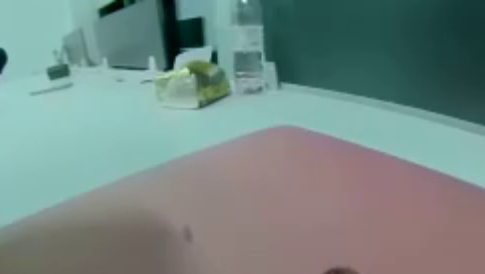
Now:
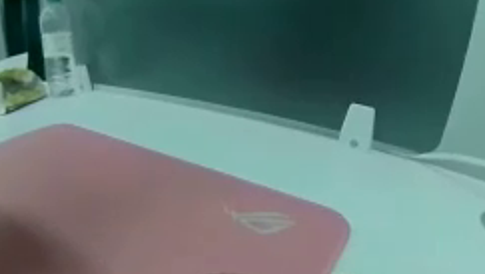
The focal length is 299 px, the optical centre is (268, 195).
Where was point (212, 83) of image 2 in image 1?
[449, 94]
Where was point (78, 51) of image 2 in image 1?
[268, 46]
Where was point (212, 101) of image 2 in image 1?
[445, 113]
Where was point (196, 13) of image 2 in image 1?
[438, 15]
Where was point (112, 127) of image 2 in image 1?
[353, 135]
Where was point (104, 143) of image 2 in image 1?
[366, 155]
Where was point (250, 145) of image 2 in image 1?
out of view
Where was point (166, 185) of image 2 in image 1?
out of view
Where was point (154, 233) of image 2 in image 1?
out of view
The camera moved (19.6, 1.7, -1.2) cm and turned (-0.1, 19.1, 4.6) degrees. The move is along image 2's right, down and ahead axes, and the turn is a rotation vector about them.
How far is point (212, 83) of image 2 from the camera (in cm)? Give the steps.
Match in image 1: (449, 94)
Lens distortion: too large to triangulate
Depth ≈ 45.5 cm
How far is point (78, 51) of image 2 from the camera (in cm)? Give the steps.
Match in image 1: (268, 46)
Lens distortion: too large to triangulate
Depth ≈ 56.8 cm
